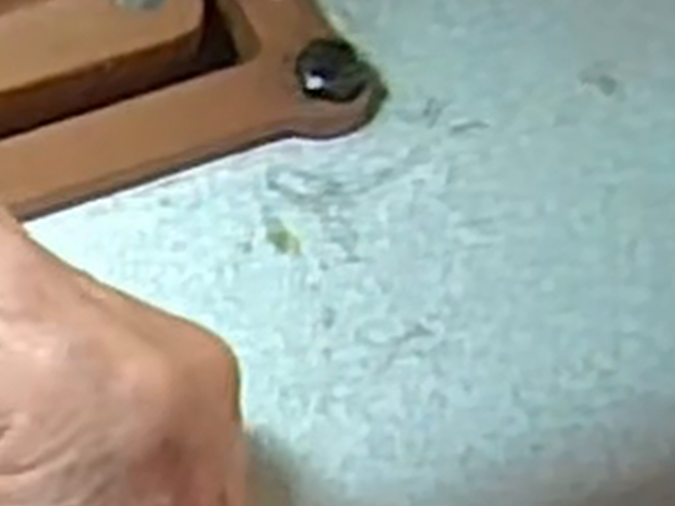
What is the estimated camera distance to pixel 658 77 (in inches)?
14.86

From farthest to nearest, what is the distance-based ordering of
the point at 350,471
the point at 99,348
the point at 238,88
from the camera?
the point at 238,88, the point at 350,471, the point at 99,348

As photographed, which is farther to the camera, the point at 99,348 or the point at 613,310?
the point at 613,310

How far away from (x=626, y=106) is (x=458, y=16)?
1.63 inches

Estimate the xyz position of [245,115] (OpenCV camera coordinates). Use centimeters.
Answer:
(-1.9, -2.9, 35.2)

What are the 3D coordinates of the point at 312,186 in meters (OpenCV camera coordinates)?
(-0.005, -0.014, 0.351)

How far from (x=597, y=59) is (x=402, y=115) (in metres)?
0.048

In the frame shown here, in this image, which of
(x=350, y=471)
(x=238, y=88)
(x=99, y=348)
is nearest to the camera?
(x=99, y=348)

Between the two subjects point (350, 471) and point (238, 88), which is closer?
point (350, 471)

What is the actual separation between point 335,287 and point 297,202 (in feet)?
0.069

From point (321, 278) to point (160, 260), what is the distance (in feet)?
0.107

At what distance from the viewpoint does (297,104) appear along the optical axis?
35.3 cm

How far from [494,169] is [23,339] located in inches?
5.72

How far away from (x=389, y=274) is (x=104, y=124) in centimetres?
6.6

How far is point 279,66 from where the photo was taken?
35.4 centimetres

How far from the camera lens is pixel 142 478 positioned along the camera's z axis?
0.242 meters

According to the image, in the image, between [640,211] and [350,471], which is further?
[640,211]

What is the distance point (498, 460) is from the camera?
329 millimetres

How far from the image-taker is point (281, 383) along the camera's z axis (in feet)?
1.071

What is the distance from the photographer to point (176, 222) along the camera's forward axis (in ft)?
1.126

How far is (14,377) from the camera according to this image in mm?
238

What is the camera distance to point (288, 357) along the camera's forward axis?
1.082ft

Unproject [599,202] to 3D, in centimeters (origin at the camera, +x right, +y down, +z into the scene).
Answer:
(5.4, -1.1, 35.7)
